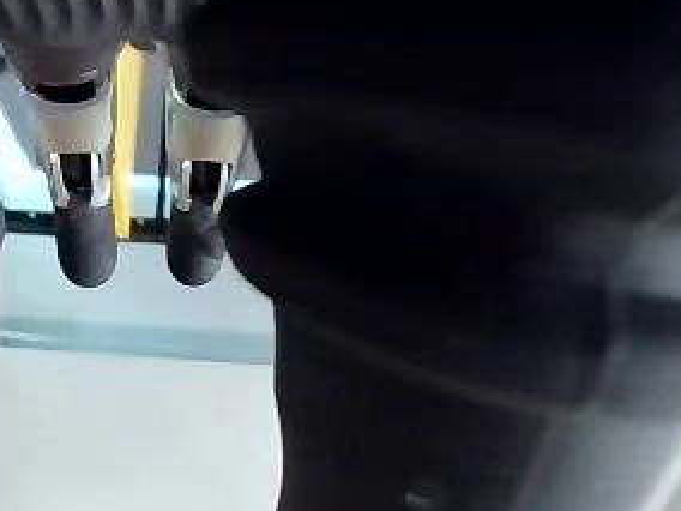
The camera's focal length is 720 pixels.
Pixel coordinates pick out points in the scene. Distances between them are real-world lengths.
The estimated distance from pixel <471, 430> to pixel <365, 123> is three centimetres.
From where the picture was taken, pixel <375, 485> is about eight centimetres away.
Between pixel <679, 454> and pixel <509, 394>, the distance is two centimetres.
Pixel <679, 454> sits eight centimetres from the camera.
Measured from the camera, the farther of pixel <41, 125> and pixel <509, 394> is pixel <41, 125>.
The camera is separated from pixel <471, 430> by eight centimetres.
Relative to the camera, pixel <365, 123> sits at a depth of seven centimetres.
